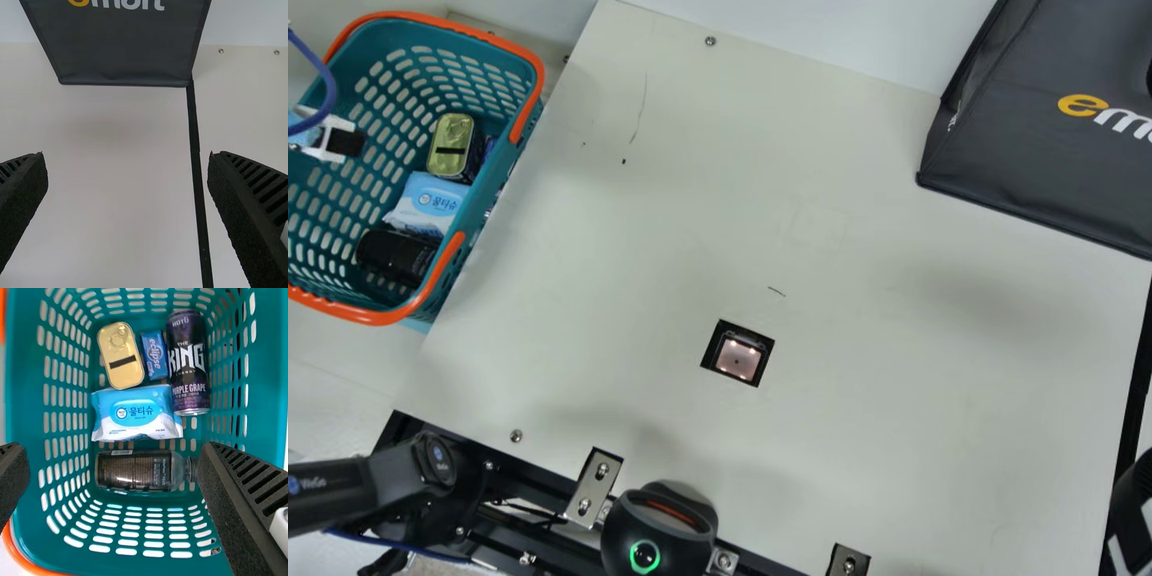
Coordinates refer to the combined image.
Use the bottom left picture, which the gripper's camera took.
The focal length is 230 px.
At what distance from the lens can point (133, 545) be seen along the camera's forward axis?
1.004ft

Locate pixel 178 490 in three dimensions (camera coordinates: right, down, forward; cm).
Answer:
(6.1, 10.5, 42.2)

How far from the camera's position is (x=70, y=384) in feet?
1.092

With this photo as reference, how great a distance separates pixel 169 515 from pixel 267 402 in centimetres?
23.3

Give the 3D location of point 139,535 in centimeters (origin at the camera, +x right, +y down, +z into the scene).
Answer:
(-0.7, 14.3, 32.5)

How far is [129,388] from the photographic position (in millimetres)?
374

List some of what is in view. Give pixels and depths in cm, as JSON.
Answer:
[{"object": "purple can", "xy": [187, 360], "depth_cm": 34.3}, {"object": "small blue pack", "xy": [154, 354], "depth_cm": 38.3}]

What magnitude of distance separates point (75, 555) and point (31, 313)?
279 mm

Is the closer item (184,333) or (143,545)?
(143,545)

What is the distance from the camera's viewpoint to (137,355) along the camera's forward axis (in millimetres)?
360

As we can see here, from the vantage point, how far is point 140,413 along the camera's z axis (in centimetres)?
37.0

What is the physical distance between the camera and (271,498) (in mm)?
78

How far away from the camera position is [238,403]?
0.933 ft

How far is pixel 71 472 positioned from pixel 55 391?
12.3 centimetres

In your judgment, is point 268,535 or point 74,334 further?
point 74,334

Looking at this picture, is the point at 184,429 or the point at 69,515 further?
the point at 184,429

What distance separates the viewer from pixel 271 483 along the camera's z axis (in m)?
0.084

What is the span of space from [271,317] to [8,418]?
26.2cm
